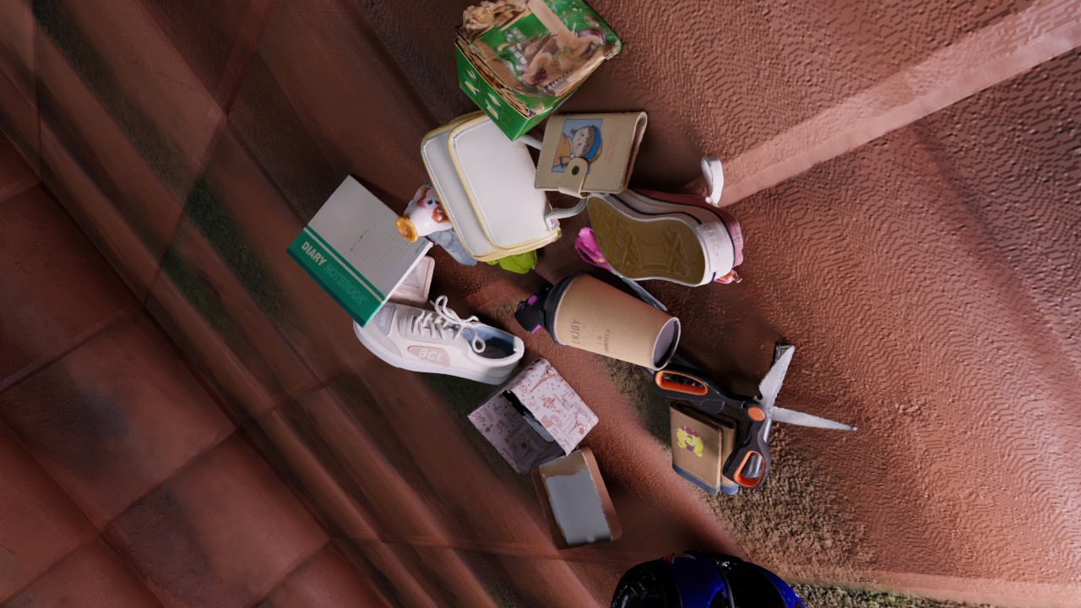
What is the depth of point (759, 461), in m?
0.822
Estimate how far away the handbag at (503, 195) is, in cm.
85.5
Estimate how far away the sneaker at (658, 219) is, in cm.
72.6
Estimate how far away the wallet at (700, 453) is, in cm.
94.1
